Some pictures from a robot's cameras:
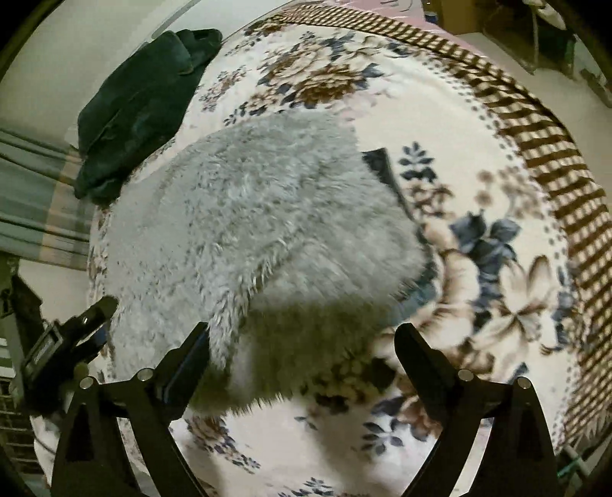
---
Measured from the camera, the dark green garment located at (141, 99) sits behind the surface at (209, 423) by 195 mm.
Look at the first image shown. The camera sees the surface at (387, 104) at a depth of 316 mm.
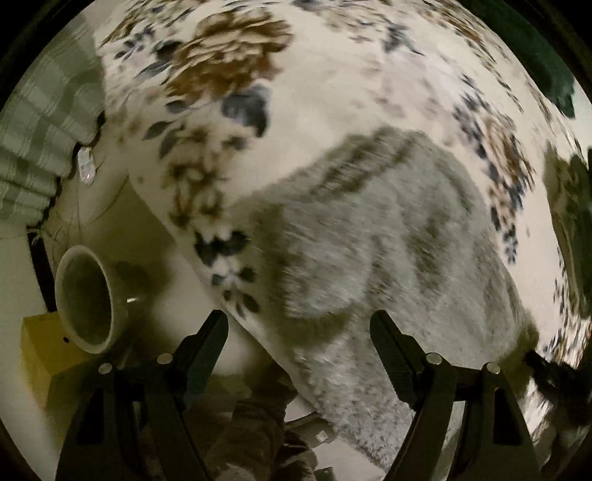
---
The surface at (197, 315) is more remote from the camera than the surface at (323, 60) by 368 mm.
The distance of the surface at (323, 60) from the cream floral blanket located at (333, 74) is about 24 mm.
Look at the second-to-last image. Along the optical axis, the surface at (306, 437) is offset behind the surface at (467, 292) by 44 mm.
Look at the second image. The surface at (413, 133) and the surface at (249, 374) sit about 637 mm from each other.
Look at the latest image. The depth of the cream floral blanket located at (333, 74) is 169 mm.
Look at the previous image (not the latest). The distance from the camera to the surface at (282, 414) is 297 mm.
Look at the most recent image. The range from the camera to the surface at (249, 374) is 549 mm.
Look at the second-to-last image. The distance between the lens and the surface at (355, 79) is 350 mm.
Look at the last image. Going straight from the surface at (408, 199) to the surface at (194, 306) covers 557 mm.
